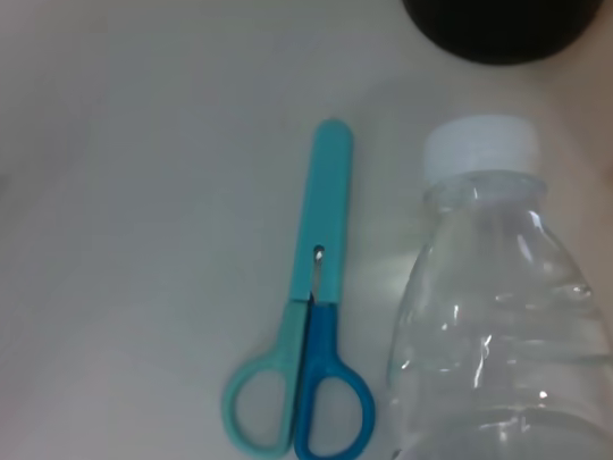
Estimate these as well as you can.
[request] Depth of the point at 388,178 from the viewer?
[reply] 253 mm.
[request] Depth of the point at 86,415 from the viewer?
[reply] 246 mm.
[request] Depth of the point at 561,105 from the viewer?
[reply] 252 mm.
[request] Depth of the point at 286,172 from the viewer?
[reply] 258 mm.
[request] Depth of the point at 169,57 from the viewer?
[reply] 274 mm.
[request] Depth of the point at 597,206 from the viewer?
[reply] 242 mm.
